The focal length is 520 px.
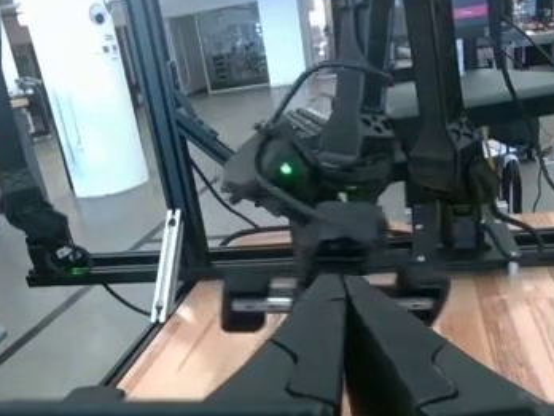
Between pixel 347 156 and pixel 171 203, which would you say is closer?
pixel 347 156

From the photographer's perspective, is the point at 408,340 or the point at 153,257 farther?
the point at 153,257

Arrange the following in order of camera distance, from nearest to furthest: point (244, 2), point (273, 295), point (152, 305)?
point (273, 295)
point (152, 305)
point (244, 2)

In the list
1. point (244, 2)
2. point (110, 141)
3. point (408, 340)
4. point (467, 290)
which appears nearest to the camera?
point (408, 340)

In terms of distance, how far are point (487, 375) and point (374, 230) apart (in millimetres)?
339

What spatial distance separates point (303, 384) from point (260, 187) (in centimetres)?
36.6

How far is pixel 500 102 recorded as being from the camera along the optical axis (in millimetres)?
879

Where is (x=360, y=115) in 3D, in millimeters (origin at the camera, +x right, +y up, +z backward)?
(76, 84, -468)

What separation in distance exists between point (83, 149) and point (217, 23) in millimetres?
1672

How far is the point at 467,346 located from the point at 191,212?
0.385 metres

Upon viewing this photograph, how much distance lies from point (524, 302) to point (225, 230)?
43.7cm

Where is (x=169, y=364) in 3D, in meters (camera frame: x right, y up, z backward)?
(-0.112, -0.163, -0.545)

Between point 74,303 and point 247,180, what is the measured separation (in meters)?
2.574

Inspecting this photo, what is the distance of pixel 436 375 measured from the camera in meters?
0.064

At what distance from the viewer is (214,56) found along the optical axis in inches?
184.55

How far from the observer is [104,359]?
2.170 m

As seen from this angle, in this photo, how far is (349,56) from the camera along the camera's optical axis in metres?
0.478

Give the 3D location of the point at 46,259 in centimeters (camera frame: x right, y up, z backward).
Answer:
(-34.6, -7.6, -78.8)

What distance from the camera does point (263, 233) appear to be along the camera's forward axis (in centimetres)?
84.3

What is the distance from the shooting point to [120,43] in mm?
3827

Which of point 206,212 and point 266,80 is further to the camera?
point 266,80

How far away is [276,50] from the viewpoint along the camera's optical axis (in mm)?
4695

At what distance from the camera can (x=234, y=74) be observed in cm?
472.0
